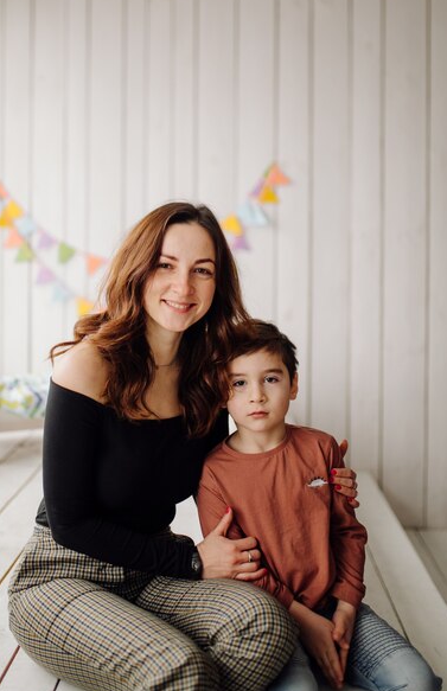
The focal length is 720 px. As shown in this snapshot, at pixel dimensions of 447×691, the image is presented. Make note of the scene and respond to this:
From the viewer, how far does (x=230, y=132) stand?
3027 mm

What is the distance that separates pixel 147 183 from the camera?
307 cm

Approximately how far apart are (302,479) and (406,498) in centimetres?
187

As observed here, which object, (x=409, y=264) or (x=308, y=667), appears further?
(x=409, y=264)

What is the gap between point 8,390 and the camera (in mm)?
2958

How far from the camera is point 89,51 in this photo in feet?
10.0

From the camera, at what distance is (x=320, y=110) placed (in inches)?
118

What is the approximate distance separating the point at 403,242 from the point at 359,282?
0.80ft

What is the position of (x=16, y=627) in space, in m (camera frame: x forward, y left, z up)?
(1.32, 0.38, -0.52)

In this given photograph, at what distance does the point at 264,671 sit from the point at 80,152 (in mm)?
2447

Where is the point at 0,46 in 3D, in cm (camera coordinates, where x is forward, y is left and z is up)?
(310, 97, 130)

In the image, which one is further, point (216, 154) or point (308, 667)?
point (216, 154)

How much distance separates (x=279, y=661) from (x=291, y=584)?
0.18 m

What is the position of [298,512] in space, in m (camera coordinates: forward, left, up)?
(1.37, -0.14, -0.32)

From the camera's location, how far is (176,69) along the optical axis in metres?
3.03

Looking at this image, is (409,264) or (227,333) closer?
(227,333)

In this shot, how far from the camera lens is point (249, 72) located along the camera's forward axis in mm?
3008

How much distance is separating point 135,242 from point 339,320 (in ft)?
5.83

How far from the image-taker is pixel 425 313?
3016 millimetres

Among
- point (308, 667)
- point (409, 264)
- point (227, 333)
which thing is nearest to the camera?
point (308, 667)

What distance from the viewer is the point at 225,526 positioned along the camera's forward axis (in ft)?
4.49

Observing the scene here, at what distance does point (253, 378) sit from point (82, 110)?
208 cm

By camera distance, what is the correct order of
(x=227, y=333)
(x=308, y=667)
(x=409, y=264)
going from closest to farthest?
(x=308, y=667)
(x=227, y=333)
(x=409, y=264)
